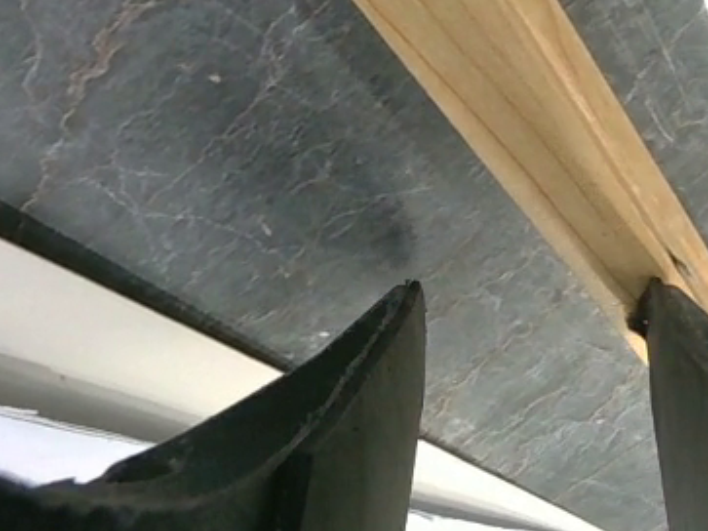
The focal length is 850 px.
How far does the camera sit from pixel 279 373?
167 millimetres

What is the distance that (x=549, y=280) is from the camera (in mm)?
159

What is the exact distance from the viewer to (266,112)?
0.435ft

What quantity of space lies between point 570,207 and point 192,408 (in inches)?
3.20

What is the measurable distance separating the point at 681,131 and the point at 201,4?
0.259 feet

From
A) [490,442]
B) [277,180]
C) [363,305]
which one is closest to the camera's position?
[277,180]

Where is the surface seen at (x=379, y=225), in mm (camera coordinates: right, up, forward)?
(5, 7, 148)

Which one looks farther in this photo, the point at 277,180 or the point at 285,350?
the point at 285,350

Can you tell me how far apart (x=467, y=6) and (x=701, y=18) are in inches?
1.56

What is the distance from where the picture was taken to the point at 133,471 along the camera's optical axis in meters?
0.080

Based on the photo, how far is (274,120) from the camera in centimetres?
13.3

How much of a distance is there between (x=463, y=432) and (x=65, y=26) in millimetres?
115

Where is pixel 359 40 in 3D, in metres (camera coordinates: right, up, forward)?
(0.001, 0.033, 0.124)

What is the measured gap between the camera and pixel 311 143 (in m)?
0.137

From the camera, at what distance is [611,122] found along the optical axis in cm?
13.3

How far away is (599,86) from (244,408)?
73mm

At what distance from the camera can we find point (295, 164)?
5.48 inches

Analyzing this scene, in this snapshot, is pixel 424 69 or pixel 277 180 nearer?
pixel 424 69

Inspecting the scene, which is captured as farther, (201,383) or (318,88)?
(201,383)

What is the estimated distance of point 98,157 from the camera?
137mm

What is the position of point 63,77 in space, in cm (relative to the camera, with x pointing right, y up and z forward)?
(-3.9, 2.7, 12.8)

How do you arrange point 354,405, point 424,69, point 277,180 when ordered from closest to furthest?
point 354,405 < point 424,69 < point 277,180
